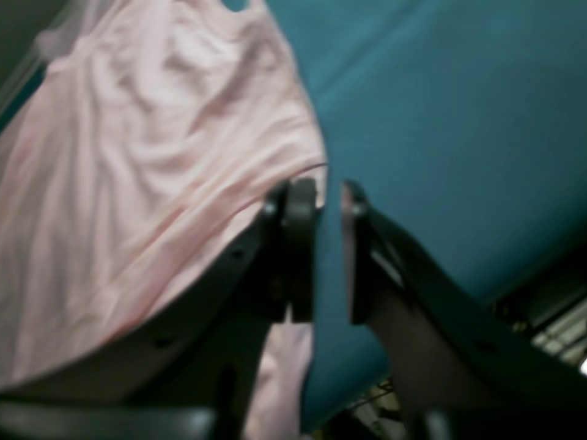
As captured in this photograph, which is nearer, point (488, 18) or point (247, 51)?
point (488, 18)

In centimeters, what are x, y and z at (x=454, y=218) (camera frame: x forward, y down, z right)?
(16.7, -0.1, 8.4)

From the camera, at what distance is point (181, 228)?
0.248 meters

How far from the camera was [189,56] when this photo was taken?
34.8cm

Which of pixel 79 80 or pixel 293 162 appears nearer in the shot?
pixel 293 162

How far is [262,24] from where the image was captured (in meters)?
0.302

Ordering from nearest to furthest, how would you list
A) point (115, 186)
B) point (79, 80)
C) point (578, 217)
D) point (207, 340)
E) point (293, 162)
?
point (207, 340) → point (578, 217) → point (293, 162) → point (115, 186) → point (79, 80)

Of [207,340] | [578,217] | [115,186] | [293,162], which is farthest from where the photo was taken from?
[115,186]

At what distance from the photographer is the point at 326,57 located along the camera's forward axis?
9.82 inches

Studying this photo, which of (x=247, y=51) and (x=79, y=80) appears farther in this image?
(x=79, y=80)

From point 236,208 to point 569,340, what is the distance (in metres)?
0.747

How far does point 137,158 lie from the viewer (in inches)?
13.06

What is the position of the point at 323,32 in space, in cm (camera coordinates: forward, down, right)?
(26.1, -14.7, 2.4)

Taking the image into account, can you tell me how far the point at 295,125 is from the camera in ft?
0.766

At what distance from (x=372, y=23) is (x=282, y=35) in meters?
0.081

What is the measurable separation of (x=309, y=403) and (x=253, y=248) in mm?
142

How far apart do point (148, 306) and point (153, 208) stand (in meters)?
0.082

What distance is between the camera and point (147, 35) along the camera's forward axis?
16.05 inches

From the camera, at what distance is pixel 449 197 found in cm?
17.1

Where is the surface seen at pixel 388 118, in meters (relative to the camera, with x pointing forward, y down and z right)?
(0.204, -0.063, 0.060)

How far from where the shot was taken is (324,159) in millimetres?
215

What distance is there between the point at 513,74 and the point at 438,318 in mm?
177

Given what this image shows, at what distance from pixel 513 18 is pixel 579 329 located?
70.6 centimetres
